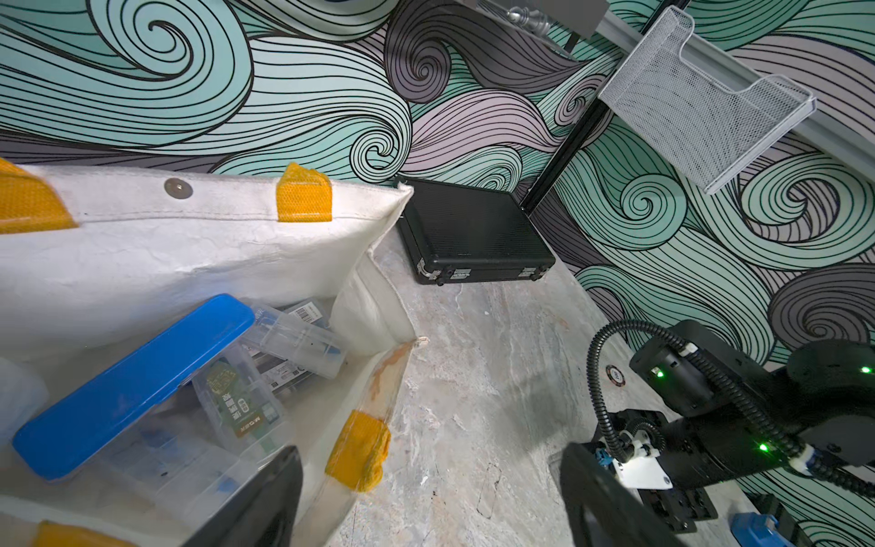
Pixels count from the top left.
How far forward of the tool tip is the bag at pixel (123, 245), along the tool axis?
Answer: 4.5 inches.
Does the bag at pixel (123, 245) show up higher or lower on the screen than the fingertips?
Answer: Higher.
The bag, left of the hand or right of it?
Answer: Left.
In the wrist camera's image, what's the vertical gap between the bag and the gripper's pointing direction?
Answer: Up by 0.8 inches.
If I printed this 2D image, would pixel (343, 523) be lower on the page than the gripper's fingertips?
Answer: Yes.
